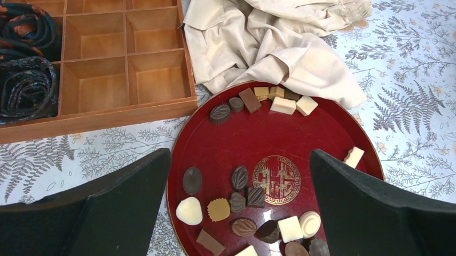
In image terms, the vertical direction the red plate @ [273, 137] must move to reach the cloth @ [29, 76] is up.
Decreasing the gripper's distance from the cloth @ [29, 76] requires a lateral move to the left.
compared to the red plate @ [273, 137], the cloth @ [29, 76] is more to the left in this shot.
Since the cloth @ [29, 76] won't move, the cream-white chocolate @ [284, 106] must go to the left in the image to meet it.
